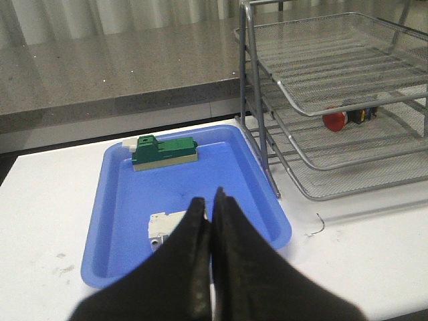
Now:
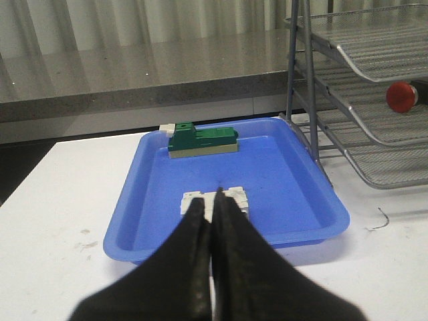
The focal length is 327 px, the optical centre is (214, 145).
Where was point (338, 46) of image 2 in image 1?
[278, 81]
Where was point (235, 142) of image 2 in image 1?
[195, 152]
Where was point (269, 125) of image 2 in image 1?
[225, 132]
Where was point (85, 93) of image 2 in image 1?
[43, 108]
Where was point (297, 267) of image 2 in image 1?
hidden
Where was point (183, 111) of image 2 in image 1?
[144, 118]
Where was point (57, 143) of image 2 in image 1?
[18, 157]
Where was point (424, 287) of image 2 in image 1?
[349, 286]
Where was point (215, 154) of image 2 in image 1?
[176, 164]
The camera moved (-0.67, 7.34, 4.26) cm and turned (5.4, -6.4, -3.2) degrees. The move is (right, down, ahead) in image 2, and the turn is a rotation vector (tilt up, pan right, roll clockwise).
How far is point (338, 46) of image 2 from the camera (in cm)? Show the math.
In image 1: (278, 81)
Lens distortion: small
Corrected for the turn = (278, 81) rotated by (-5.4, 6.4, 3.2) degrees = (319, 116)
Disparity in y = 116 - 46 = 70 px
Pixels from centre = 116 - 145 = -29 px
Depth = (focal length * move down - pixels from centre * move ahead) / disparity = (327 * 7.34 - (-29) * 4.26) / 70 = (2400.18 - (-123.54)) / 70 = 2523.72 / 70 = 36.1 cm
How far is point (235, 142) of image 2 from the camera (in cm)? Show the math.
In image 1: (195, 152)
Lens distortion: small
Corrected for the turn = (195, 152) rotated by (-5.4, 6.4, 3.2) degrees = (230, 183)
Disparity in y = 183 - 142 = 41 px
Pixels from centre = 183 - 145 = 38 px
Depth = (focal length * move down - pixels from centre * move ahead) / disparity = (327 * 7.34 - 38 * 4.26) / 41 = (2400.18 - 161.88) / 41 = 2238.3 / 41 = 54.6 cm
